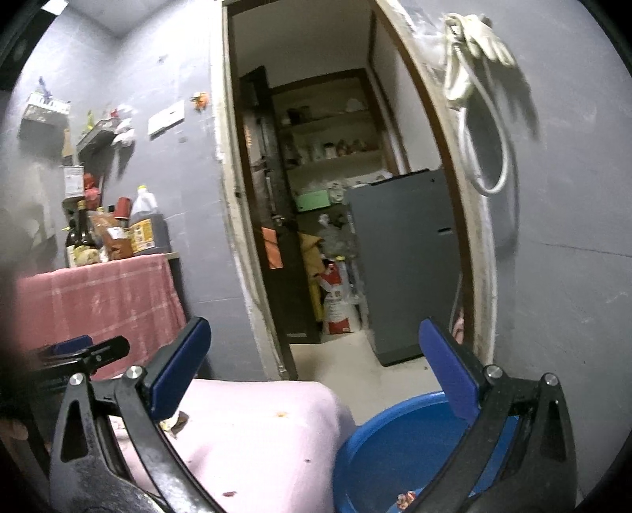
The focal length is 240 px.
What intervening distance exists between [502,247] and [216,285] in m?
0.894

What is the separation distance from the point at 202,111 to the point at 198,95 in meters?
0.065

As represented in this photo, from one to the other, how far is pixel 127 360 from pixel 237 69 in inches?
42.37

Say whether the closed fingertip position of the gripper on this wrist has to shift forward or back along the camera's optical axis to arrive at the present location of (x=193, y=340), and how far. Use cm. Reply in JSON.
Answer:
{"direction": "back", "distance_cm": 3.7}

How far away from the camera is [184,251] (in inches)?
28.11

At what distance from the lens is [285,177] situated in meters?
1.521

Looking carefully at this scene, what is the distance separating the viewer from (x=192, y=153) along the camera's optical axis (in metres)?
0.686

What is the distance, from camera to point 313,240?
161.7cm

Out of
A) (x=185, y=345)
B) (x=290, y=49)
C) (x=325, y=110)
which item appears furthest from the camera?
(x=325, y=110)

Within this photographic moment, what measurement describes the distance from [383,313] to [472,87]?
3.046 feet

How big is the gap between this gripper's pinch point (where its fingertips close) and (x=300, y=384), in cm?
23.8

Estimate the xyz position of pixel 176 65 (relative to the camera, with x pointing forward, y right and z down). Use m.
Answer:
(0.667, -0.559, -0.770)

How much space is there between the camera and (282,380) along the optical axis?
2.392ft

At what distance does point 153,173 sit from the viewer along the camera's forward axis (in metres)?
0.711

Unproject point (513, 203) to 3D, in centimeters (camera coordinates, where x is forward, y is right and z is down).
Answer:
(52.5, 59.9, -14.0)

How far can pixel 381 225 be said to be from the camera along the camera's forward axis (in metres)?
0.982

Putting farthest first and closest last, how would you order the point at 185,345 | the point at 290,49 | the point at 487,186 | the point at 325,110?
the point at 325,110 → the point at 290,49 → the point at 487,186 → the point at 185,345

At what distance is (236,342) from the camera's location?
0.722 meters

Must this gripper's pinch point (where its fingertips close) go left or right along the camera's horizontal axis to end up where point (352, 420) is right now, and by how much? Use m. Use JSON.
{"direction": "right", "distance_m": 0.059}

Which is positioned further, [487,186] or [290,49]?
[290,49]

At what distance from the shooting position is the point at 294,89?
1835 millimetres

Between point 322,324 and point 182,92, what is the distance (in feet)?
5.136

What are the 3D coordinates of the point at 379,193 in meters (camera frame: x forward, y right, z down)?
(0.972, 0.283, -0.240)

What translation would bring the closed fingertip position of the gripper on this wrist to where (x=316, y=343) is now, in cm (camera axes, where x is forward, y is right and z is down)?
(139.4, 3.1, 57.8)

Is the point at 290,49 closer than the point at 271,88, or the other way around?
the point at 290,49

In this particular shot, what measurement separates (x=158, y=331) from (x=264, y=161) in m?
1.247

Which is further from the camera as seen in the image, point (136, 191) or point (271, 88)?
point (271, 88)
